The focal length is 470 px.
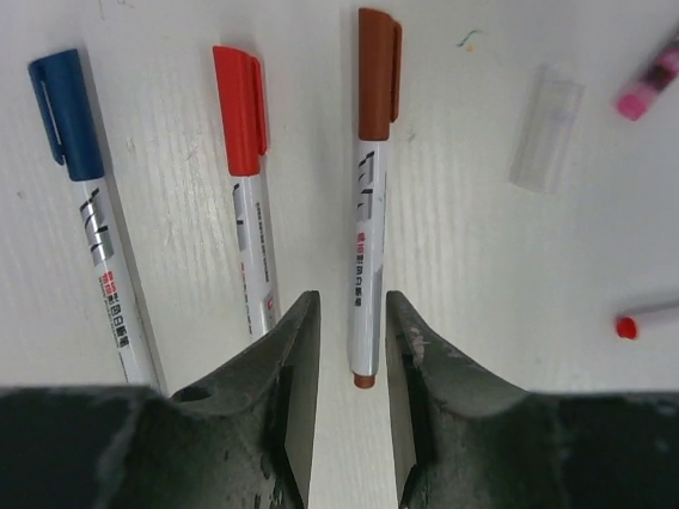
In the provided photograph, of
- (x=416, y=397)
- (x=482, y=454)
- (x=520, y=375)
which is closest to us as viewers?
(x=482, y=454)

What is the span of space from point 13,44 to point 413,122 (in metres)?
0.134

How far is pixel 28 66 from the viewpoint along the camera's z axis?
14.6cm

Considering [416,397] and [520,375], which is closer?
[416,397]

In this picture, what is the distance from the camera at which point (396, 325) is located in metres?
0.113

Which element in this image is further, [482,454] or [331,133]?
[331,133]

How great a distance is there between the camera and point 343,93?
0.529 ft

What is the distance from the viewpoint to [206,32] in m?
0.153

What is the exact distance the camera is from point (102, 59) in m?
0.154

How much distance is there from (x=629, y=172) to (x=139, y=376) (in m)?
0.206

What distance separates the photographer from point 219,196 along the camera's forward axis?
6.71 inches

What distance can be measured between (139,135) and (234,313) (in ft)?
0.243

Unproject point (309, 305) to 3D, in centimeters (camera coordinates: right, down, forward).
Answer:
(-0.8, 1.4, 13.1)

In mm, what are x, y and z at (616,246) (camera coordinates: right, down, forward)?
(114, -3, 185)

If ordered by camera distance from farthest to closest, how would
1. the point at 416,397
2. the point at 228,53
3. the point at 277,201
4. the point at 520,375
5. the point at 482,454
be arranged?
1. the point at 520,375
2. the point at 277,201
3. the point at 228,53
4. the point at 416,397
5. the point at 482,454

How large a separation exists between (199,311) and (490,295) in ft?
0.383

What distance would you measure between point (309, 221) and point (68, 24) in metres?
0.101

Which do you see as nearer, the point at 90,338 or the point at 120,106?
the point at 120,106

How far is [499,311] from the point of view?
19.2 centimetres

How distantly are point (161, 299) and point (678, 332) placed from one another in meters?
0.220

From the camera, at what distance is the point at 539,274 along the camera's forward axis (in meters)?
0.187

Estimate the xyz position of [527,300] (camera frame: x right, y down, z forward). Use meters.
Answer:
(0.078, 0.019, 0.191)

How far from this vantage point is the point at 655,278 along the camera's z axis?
19.1 centimetres
